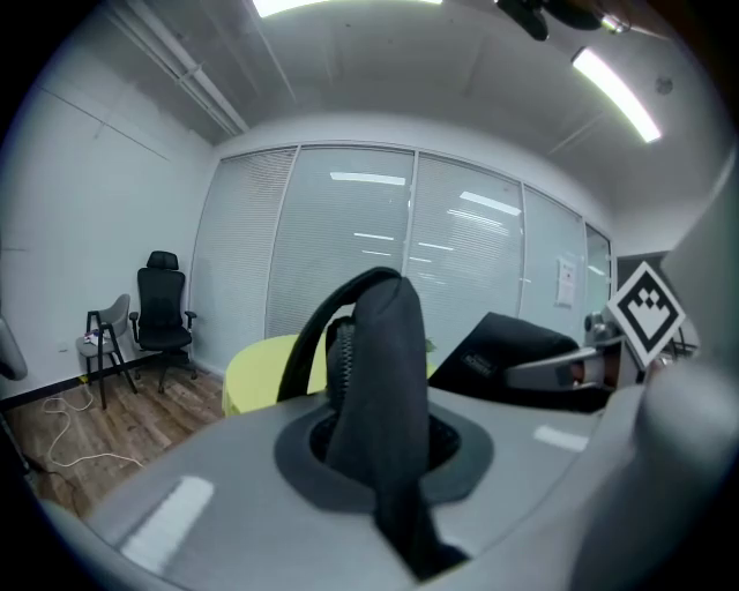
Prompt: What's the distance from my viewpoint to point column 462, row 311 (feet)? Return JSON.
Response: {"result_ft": 4.3}

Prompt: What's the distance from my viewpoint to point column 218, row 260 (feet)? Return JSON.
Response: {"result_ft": 4.5}

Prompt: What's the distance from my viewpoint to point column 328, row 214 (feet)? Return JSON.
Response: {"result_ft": 4.4}

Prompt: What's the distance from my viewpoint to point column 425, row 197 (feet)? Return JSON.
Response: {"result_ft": 4.3}

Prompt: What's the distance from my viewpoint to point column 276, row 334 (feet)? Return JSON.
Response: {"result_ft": 4.5}

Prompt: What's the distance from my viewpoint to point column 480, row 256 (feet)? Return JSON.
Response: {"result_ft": 4.3}

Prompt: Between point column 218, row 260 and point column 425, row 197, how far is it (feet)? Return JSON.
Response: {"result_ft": 6.6}

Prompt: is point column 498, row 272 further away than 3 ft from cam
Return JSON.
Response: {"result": true}

